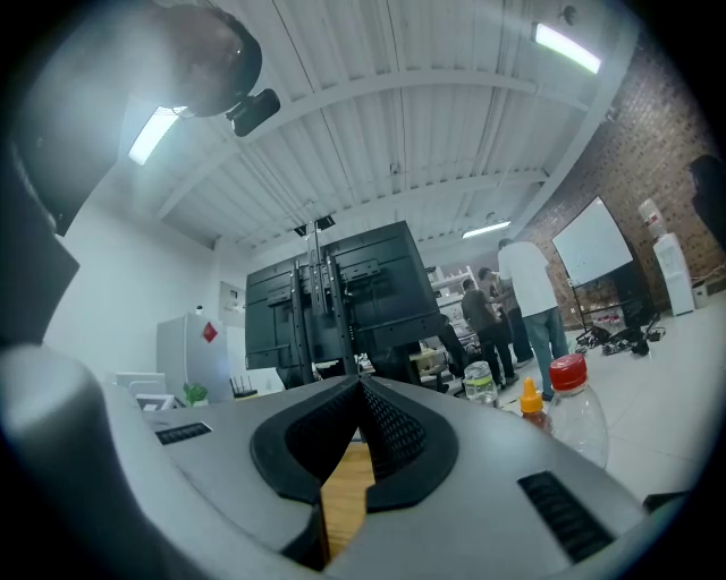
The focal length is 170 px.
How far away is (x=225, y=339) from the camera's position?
159.7cm

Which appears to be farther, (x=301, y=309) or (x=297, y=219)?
(x=297, y=219)

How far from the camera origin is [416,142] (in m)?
1.73

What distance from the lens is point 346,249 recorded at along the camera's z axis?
43.49 inches

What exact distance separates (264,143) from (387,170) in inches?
62.41

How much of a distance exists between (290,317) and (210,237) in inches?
105.11

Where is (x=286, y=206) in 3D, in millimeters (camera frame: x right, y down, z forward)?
(-1143, -1245, 2291)

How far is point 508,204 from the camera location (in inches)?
125.41

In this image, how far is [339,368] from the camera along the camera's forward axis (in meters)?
2.02

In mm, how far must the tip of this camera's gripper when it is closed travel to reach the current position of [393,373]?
1623

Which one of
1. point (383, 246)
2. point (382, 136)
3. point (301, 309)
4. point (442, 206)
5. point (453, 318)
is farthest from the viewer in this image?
point (453, 318)

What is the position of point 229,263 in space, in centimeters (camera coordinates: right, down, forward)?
(-216.9, -43.4, 236.8)

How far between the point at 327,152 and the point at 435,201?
213.6 centimetres

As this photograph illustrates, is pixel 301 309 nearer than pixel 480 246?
Yes

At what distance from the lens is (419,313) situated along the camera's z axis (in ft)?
2.86

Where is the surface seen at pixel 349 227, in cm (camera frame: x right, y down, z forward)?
(-24.6, -118.0, 309.9)

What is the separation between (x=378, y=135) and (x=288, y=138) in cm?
101.3

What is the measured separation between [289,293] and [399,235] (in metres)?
0.78

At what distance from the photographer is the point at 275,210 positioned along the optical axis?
90.21 inches

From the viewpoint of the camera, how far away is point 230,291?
2.25 m

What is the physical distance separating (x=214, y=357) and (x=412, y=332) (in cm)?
192.8

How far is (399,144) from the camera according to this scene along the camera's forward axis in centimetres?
174.5

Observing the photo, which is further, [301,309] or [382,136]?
[382,136]

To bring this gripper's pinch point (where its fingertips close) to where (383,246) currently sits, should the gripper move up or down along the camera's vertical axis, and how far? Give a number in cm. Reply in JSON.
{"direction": "up", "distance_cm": 32.7}

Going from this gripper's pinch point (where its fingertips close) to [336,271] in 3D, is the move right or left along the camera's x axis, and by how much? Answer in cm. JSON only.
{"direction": "left", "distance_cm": 13.6}

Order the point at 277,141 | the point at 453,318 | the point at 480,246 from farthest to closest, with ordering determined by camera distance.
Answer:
the point at 480,246 > the point at 453,318 > the point at 277,141

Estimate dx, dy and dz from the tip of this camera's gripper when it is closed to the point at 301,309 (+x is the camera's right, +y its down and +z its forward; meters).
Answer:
(-0.328, 0.055, 0.789)
